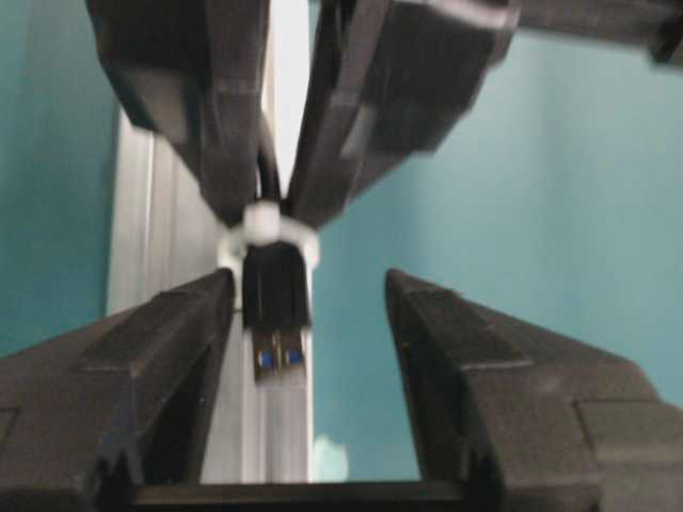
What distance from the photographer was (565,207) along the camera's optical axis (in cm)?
22.7

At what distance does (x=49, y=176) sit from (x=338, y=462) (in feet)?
0.433

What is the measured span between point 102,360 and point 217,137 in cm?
4.0

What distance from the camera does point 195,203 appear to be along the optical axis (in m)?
0.203

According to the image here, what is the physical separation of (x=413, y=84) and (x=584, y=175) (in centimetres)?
15.0

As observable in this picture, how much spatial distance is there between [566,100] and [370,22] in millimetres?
167

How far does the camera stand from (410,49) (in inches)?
3.70

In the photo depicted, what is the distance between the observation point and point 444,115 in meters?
0.105

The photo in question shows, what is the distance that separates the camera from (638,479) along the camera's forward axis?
0.224 feet

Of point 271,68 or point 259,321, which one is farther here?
point 271,68

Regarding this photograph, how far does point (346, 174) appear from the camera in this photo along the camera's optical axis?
11.9 cm

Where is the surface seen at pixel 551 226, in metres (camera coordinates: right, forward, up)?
(0.074, 0.226, 0.008)

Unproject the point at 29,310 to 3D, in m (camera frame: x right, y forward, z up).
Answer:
(-0.094, 0.215, -0.019)

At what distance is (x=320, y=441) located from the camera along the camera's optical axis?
0.208m

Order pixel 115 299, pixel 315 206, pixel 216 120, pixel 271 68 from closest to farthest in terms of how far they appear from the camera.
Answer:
1. pixel 216 120
2. pixel 315 206
3. pixel 115 299
4. pixel 271 68

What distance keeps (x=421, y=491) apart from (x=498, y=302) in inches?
5.94

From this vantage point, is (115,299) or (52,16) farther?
(52,16)

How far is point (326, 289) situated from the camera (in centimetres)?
21.9

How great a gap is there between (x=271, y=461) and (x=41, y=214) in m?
0.110

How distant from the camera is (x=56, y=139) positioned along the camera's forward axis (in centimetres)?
22.8

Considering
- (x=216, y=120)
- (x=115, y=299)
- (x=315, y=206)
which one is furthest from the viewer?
(x=115, y=299)

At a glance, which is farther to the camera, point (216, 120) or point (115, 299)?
point (115, 299)

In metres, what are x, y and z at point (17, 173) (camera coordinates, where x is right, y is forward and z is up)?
(-0.103, 0.225, 0.026)
